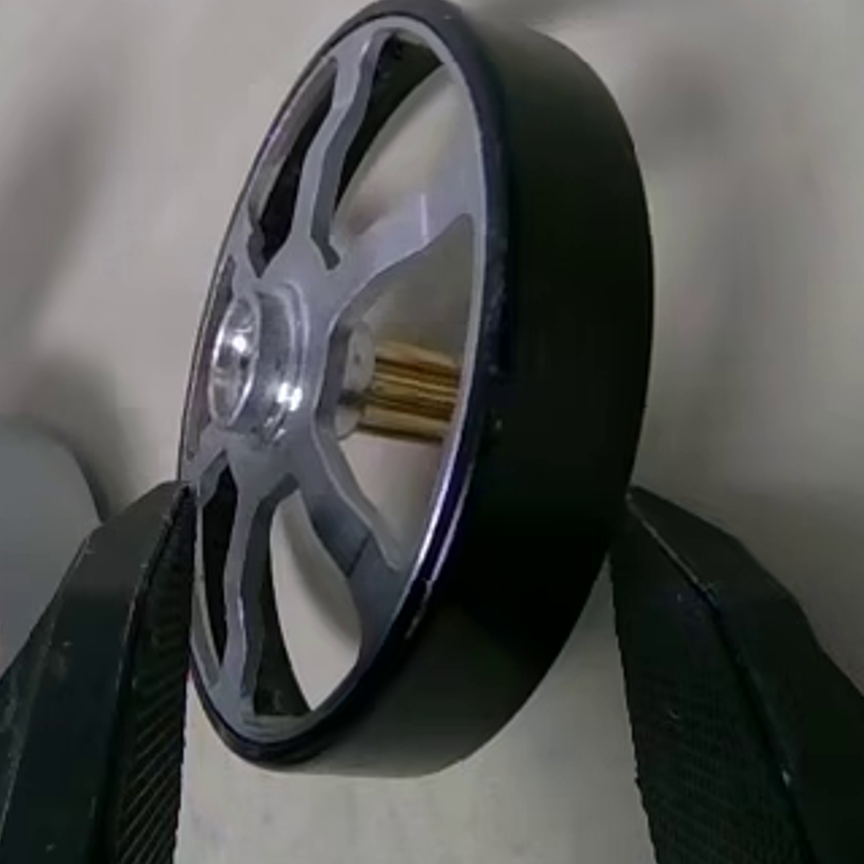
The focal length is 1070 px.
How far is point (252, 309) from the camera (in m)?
0.116
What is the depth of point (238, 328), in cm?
11.8
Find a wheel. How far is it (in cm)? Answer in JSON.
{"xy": [465, 587], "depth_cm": 7.7}
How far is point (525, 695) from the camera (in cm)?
8.4
